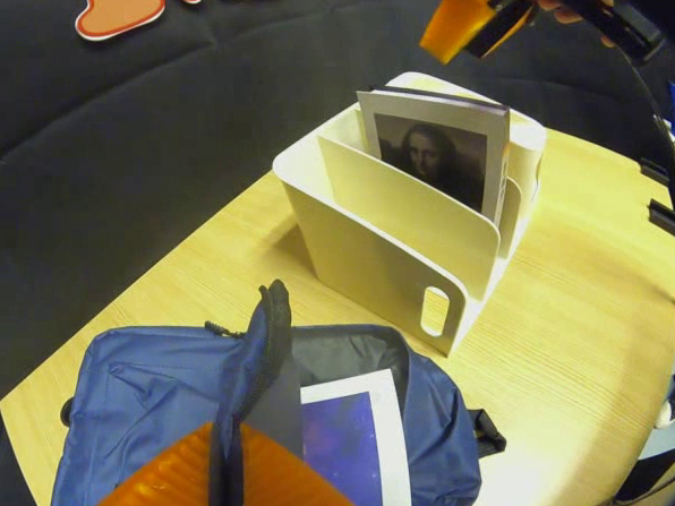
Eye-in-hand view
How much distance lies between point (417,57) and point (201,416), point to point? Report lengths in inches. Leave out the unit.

43

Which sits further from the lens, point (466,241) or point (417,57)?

point (417,57)

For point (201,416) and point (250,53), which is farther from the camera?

point (250,53)

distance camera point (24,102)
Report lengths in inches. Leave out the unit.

10

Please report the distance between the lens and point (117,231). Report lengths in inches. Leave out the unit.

18

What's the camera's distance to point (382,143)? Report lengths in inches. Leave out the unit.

16

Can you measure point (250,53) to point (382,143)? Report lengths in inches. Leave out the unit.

11

